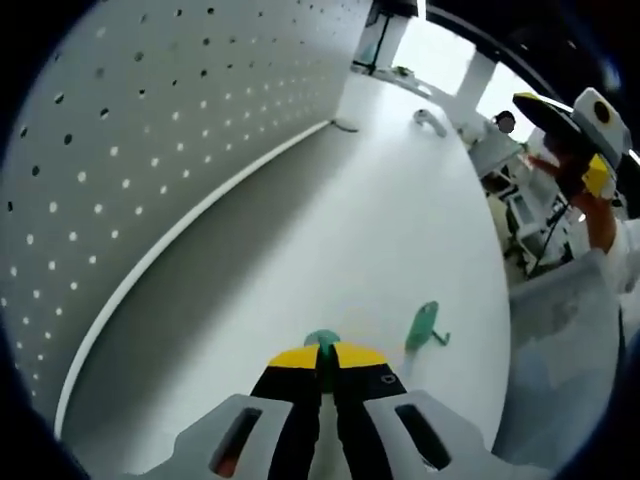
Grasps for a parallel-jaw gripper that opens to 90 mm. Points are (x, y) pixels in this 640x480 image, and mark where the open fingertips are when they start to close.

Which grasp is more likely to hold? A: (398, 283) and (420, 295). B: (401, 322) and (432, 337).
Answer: B

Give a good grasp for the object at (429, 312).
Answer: [[398, 369], [433, 287]]

